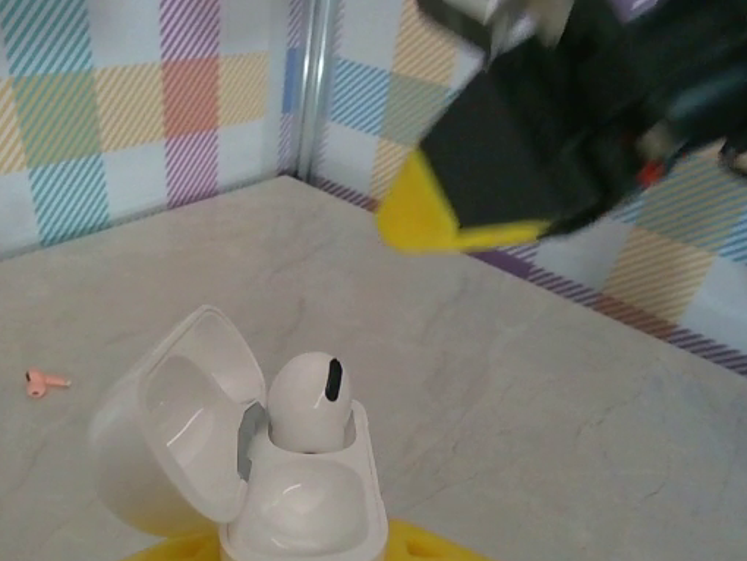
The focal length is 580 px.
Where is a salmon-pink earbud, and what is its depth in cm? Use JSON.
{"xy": [38, 383], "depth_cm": 43.2}
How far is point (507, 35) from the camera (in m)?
0.227
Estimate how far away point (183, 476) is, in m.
0.064
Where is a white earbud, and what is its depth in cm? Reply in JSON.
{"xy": [309, 394], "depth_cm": 9.5}
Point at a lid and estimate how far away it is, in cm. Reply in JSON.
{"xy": [195, 479], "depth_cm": 6.9}
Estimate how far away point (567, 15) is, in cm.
18.2
